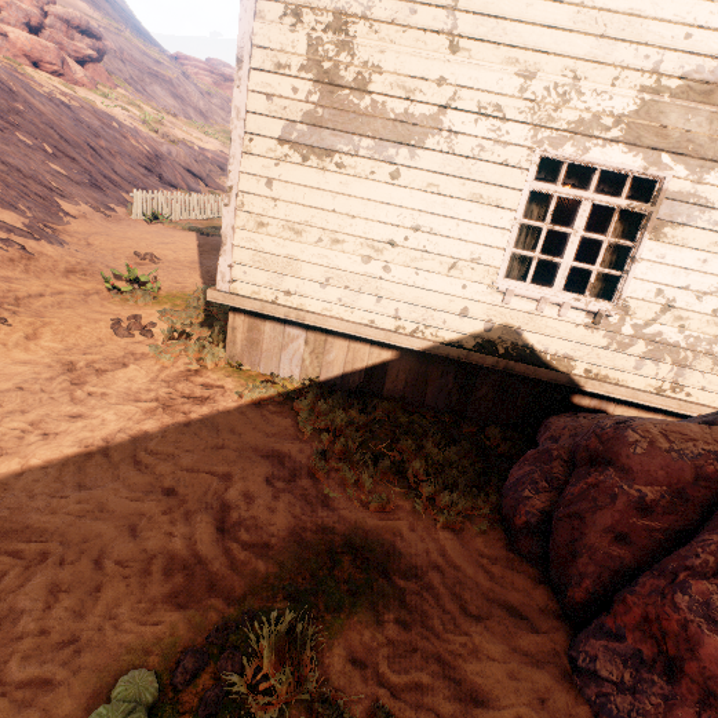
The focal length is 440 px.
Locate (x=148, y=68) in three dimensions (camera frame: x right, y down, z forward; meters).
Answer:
(-20.38, -28.38, 42.93)

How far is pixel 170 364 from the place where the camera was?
19.0ft

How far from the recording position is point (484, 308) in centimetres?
515

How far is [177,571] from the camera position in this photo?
3099 millimetres

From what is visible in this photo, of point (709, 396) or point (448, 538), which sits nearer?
point (448, 538)

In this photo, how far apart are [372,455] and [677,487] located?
2651 millimetres

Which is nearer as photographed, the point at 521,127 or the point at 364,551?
the point at 364,551

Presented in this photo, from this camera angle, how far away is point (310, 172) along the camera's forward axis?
16.4 ft

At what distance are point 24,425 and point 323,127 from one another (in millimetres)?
4175

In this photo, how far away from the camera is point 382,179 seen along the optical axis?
4866 millimetres

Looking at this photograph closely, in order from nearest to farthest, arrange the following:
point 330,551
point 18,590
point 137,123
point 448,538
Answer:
point 18,590 < point 330,551 < point 448,538 < point 137,123

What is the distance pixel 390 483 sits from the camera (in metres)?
4.35

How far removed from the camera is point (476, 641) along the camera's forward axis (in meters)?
2.95

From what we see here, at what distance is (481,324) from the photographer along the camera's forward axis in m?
5.22

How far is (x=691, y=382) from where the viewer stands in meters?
4.99

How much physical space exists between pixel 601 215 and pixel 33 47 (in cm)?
2747

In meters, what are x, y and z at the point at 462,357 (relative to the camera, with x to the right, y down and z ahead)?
(1.27, -0.03, 5.30)

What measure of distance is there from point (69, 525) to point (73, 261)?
7244 millimetres

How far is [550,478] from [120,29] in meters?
63.6

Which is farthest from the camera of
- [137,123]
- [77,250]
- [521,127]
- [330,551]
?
[137,123]

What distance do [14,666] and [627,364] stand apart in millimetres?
5802

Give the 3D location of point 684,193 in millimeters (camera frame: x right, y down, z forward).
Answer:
(3384, -1724, 4363)

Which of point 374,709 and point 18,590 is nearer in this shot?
point 374,709
